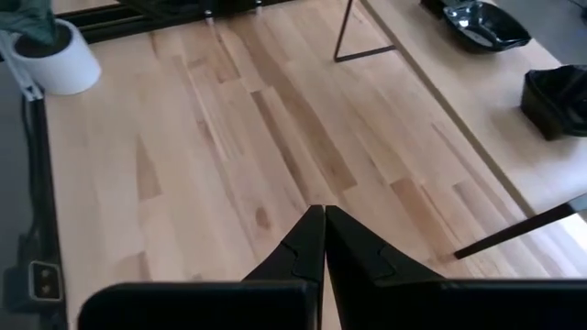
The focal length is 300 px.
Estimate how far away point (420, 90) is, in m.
0.564
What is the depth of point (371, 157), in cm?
48.1
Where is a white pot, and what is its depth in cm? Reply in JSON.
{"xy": [66, 71], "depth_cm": 46.6}
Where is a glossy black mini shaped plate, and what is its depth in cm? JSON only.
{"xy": [488, 31], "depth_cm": 38.9}
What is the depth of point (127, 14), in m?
0.578
